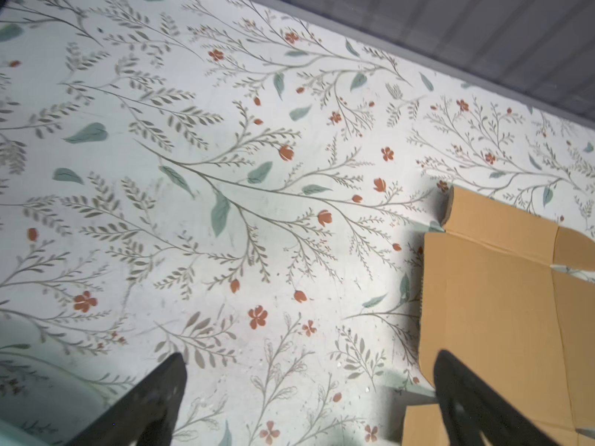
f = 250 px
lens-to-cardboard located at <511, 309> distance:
25.8 cm.
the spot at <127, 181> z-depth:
22.3 cm.
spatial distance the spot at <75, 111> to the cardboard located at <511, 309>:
46.4 cm.
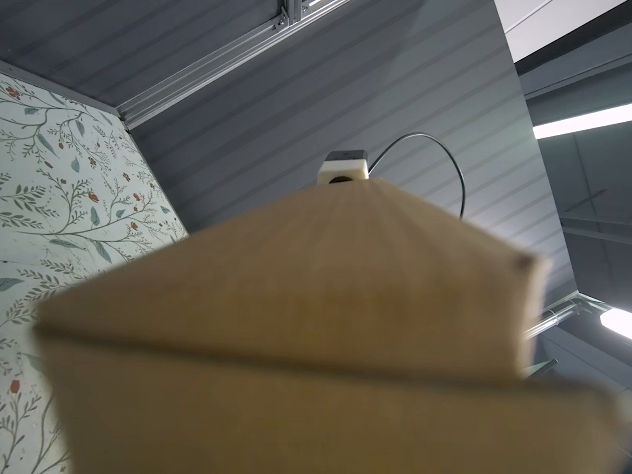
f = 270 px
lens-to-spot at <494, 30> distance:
67.0 cm.
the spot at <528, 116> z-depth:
71.1 cm.
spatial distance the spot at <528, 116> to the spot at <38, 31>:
101.3 cm.
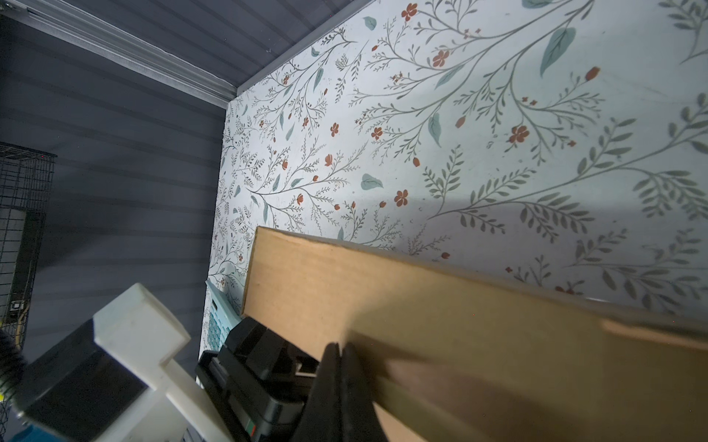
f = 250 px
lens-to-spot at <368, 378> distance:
7.5 cm.
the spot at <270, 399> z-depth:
12.3 cm.
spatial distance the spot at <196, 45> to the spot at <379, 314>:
62.7 cm.
